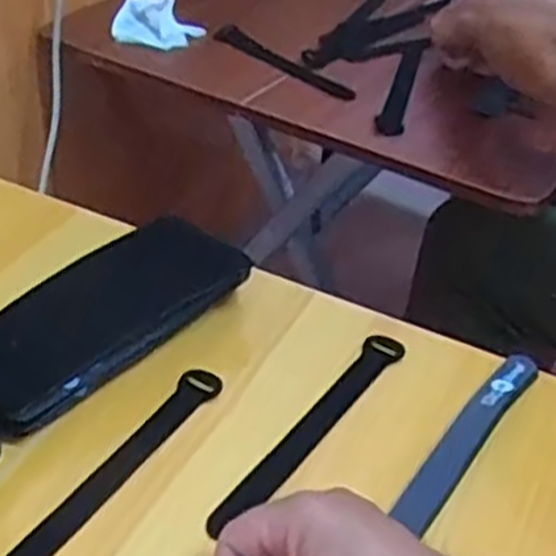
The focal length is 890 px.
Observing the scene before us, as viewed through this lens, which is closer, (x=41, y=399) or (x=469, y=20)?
(x=41, y=399)

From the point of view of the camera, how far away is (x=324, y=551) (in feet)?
1.293

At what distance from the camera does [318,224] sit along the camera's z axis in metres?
1.308

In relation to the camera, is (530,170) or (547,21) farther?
(530,170)

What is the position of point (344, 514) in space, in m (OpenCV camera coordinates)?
(0.029, 0.106, 0.408)

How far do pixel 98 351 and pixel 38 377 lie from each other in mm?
44

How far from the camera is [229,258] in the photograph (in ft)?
1.978

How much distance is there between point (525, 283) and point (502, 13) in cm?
26.3

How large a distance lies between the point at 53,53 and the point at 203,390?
491 millimetres

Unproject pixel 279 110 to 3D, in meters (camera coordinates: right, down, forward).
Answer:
(0.002, -0.155, 0.810)

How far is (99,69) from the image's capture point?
0.875 meters

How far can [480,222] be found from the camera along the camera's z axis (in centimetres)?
82.3

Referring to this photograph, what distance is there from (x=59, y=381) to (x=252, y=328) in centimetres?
15.0

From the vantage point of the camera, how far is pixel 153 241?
0.596m

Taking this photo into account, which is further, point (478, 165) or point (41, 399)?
point (478, 165)

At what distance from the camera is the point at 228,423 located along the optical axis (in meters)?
0.548

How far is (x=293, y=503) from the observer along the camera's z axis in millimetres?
418

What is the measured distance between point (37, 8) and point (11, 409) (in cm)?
58.2

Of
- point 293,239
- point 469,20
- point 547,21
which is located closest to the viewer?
point 547,21

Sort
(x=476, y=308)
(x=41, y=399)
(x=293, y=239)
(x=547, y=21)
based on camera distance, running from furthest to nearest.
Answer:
(x=293, y=239), (x=476, y=308), (x=547, y=21), (x=41, y=399)

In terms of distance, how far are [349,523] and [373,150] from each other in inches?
17.33

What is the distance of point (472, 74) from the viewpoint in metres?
0.879

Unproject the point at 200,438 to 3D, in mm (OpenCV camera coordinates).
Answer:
(-46, 96, 534)
